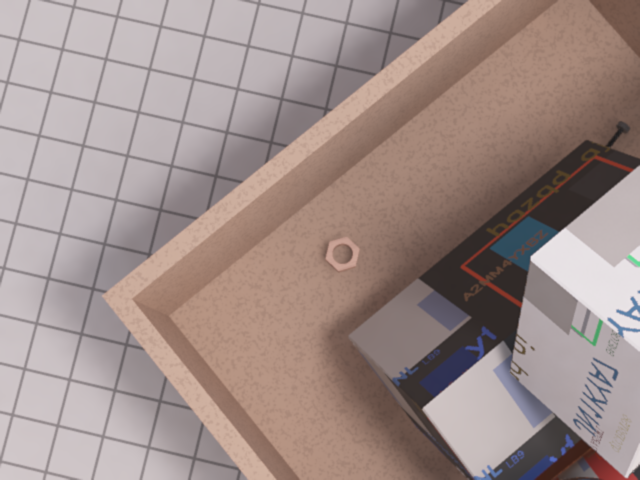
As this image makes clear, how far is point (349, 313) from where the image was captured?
627 mm

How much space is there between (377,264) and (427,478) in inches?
4.47

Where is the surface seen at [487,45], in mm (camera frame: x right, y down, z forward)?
(85, -99, 607)

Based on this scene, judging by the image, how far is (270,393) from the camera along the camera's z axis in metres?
0.622

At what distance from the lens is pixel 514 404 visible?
20.18 inches

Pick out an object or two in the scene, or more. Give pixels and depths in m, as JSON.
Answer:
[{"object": "nut", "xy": [342, 243], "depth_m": 0.623}]

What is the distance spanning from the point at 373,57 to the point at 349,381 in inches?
6.88

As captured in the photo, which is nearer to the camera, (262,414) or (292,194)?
(292,194)

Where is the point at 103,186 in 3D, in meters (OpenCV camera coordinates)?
(-0.116, -0.029, 0.640)

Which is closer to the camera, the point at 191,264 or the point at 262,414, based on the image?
the point at 191,264

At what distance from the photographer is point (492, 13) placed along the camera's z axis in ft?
1.766

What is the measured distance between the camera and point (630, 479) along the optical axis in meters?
0.536

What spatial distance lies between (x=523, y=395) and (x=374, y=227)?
152mm

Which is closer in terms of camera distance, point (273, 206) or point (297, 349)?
point (273, 206)

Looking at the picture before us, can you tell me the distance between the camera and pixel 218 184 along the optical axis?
25.16 inches

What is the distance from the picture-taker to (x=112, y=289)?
512 millimetres

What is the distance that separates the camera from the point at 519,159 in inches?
25.03

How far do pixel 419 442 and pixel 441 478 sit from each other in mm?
21
